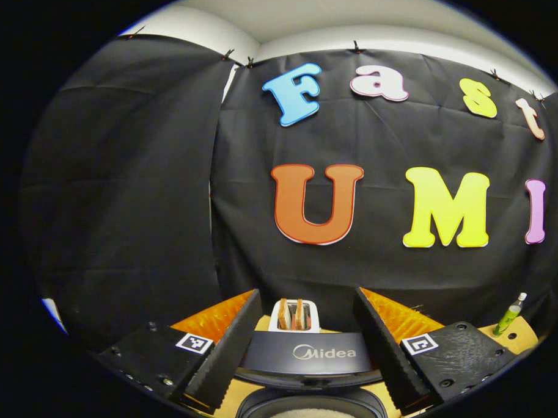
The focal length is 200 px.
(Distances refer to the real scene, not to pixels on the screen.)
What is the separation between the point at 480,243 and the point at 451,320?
1.160ft

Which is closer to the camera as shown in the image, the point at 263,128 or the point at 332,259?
the point at 332,259

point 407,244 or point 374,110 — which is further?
point 374,110

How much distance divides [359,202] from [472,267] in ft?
1.668

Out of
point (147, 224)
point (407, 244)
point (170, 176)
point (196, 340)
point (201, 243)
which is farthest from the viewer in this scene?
point (201, 243)

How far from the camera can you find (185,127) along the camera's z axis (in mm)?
655

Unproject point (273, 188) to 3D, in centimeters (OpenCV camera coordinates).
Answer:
(-2.1, -8.5, 70.5)

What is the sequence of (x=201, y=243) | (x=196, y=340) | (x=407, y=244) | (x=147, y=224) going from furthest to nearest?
(x=201, y=243)
(x=147, y=224)
(x=407, y=244)
(x=196, y=340)

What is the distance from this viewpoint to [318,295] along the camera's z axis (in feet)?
1.987

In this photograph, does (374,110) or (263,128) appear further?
(263,128)

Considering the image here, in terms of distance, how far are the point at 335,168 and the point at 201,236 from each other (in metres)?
0.569

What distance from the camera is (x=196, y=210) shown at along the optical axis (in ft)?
2.303

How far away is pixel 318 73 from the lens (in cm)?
66.1

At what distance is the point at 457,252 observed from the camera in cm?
42.2

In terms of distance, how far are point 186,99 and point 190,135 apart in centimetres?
19.9

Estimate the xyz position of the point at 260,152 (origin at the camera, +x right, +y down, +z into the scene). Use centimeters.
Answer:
(-7.8, -25.2, 73.6)

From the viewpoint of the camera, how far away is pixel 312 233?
63.1 centimetres

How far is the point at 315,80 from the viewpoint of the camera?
0.668 m

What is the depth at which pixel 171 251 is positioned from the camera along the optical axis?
2.025 ft

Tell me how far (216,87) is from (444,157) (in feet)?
3.371

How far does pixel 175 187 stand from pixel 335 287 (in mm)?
688

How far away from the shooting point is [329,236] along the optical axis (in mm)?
608

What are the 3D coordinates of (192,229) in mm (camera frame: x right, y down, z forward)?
(-333, 83, 685)
